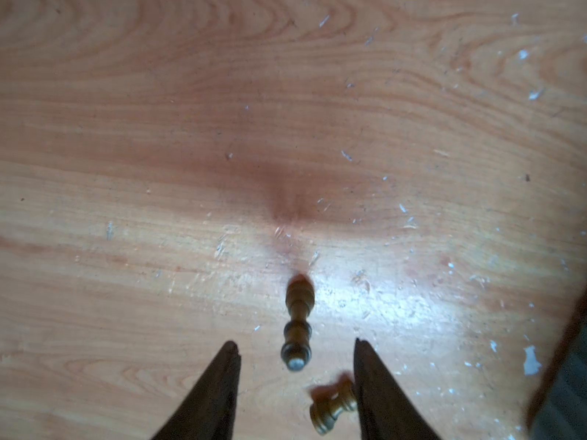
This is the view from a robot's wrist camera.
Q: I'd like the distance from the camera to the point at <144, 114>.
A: 12.8 centimeters
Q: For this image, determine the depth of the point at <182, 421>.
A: 6.1 centimeters
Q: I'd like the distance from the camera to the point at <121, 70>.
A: 12.3 centimeters
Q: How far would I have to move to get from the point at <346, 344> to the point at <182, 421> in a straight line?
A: 11.6 centimeters
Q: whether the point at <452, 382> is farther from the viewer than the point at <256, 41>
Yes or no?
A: Yes
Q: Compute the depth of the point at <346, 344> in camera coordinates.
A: 15.6 centimeters
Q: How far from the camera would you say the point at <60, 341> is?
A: 17.2 centimeters
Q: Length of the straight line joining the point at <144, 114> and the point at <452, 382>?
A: 23.3 centimeters
